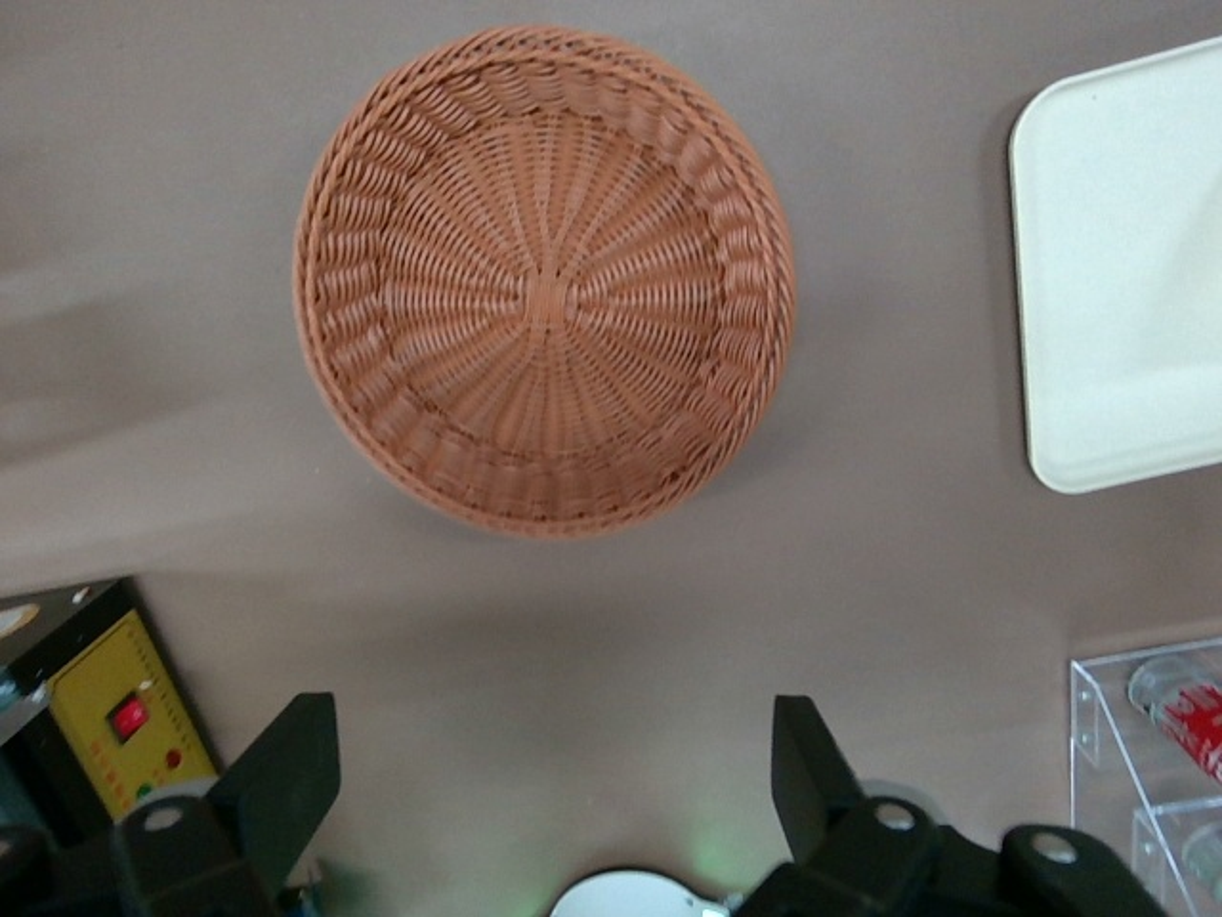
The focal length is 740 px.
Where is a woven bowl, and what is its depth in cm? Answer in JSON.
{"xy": [545, 266], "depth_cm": 45.7}
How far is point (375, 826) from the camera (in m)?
0.64
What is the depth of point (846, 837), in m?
0.10
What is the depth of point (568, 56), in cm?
38.0
